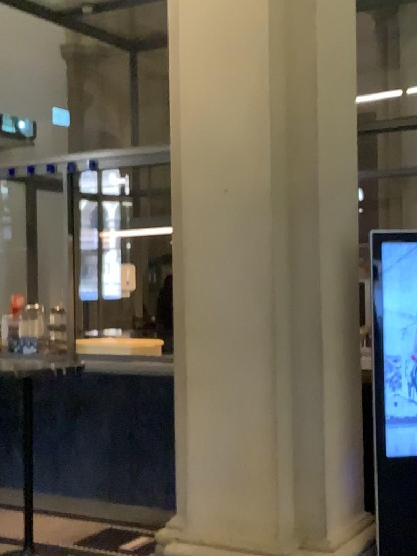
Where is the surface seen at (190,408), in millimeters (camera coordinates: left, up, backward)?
(95, -686, -4531)

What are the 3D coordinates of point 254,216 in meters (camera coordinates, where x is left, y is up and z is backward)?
(-0.23, 0.31, -4.30)

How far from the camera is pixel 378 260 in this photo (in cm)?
446

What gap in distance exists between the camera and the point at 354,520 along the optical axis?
4651 millimetres

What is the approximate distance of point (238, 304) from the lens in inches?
170

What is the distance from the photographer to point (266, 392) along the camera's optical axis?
434 cm

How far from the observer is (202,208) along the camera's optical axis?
445 centimetres

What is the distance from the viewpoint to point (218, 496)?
4.43m

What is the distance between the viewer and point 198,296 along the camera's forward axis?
14.7 ft

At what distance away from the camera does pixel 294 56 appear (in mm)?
4316

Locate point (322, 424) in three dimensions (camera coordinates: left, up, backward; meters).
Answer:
(-0.58, -0.75, -4.37)

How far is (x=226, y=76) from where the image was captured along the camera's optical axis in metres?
4.38
